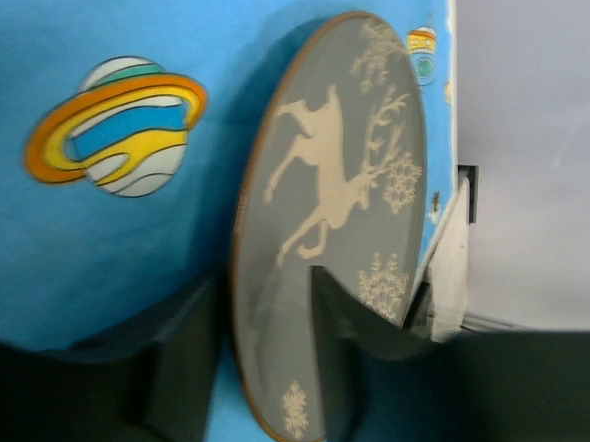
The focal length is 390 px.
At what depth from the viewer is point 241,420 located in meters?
0.168

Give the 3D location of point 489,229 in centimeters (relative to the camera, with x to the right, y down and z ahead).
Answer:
(29.3, 1.3, 59.5)

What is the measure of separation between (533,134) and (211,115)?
48.5 centimetres

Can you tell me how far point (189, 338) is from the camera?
94 mm

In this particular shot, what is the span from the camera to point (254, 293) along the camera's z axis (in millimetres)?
145

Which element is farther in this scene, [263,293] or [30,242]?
[263,293]

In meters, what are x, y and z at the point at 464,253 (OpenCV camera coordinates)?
(0.262, 0.050, 0.609)

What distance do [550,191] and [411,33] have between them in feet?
1.186

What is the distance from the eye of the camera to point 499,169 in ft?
1.752

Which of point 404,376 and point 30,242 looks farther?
point 30,242

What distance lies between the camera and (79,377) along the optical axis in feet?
0.145

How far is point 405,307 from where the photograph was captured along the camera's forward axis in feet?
1.009

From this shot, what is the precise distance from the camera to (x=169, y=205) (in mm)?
120

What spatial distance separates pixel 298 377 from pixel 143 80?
0.143 metres

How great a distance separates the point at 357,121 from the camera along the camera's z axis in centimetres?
20.9

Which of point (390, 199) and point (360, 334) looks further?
point (390, 199)

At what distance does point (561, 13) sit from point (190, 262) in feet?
1.531
